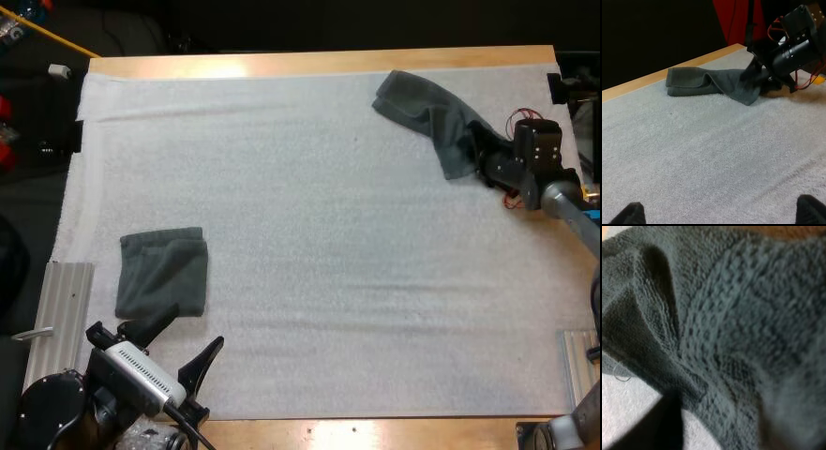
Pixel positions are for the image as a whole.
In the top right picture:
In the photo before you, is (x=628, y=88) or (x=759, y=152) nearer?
(x=759, y=152)

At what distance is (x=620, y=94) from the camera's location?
2.177 ft

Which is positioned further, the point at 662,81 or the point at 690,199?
the point at 662,81

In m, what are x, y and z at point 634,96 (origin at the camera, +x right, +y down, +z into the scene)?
(-0.180, -0.034, 0.644)

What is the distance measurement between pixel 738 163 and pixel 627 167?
188 mm

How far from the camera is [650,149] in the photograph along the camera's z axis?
509 millimetres

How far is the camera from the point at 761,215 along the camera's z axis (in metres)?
0.403

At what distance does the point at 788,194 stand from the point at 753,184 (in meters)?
0.053

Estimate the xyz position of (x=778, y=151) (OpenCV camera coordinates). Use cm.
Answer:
(11.4, 6.9, 50.3)

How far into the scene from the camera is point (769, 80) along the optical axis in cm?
63.8

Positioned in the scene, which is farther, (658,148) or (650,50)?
(650,50)

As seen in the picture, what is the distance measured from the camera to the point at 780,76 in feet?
1.976

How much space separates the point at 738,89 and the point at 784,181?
0.267 metres

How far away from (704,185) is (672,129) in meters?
0.150

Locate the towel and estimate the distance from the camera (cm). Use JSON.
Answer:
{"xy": [705, 83], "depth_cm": 67.2}

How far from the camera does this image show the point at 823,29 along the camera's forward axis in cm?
51.2

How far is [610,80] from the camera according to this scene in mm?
939

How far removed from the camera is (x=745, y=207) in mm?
414
